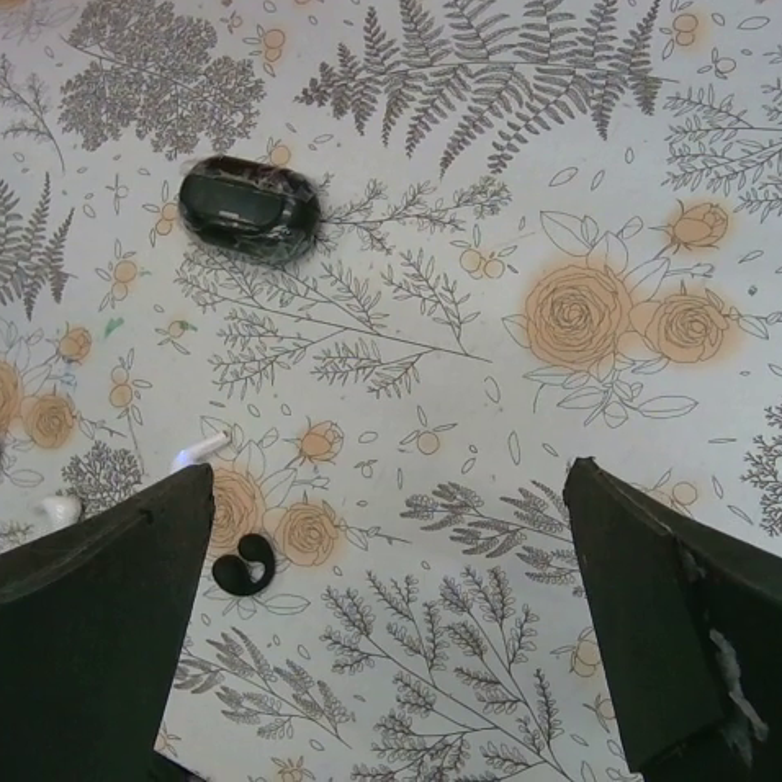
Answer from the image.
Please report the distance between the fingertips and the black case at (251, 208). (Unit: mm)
Looks like 165 millimetres.
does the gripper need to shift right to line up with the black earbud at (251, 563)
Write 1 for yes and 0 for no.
0
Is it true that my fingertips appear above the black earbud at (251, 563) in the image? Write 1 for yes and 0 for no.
1.
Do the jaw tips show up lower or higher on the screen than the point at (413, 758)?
In the image, the jaw tips appear higher than the point at (413, 758).
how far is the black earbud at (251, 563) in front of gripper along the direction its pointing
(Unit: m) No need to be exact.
Close to 0.04 metres.
